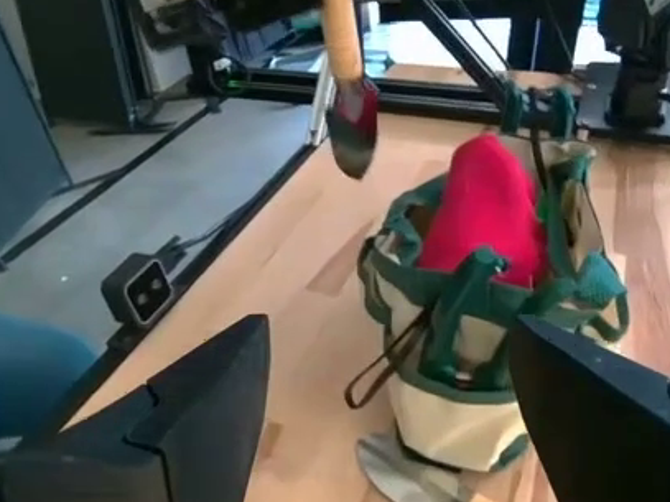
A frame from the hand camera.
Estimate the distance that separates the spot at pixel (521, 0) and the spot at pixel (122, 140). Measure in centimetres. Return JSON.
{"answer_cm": 224.1}
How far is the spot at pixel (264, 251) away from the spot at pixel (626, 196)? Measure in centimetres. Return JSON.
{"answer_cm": 37.2}
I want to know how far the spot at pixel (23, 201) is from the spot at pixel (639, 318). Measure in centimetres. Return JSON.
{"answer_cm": 229.1}
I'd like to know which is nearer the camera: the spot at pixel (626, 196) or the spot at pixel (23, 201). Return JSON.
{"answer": "spot at pixel (626, 196)"}
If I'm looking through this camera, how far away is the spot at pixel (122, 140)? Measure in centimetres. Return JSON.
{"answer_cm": 269.1}
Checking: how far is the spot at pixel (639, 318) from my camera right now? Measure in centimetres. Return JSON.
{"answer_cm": 41.1}
